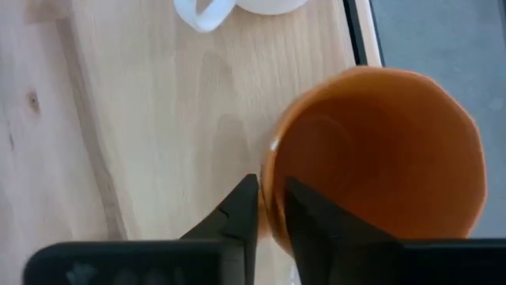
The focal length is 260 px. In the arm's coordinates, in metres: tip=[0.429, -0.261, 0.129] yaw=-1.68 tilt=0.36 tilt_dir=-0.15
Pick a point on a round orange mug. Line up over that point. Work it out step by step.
Round orange mug: pixel (379, 154)
Spot straight below the gripper: (276, 186)
Gap right in the image ≈ 0.064 m
Gap up in the image ≈ 0.011 m
Image right, in the arm's axes = (cos(yaw), sin(yaw)) = (cos(-1.68), sin(-1.68)) = (-0.109, -0.994)
Image up, in the arm's axes = (-sin(yaw), cos(yaw)) = (0.994, -0.109)
Move = gap right * image right + gap up * image up = 0.064 * (-0.109, -0.994) + 0.011 * (0.994, -0.109) = (0.004, -0.065) m
New position = tip + move = (0.429, -0.261) + (0.004, -0.065) = (0.433, -0.326) m
Length of the move = sqrt(0.004^2 + (-0.065)^2) = 0.065 m
Lined up before the move (within 0.02 m)? 0.065 >= 0.02, so no
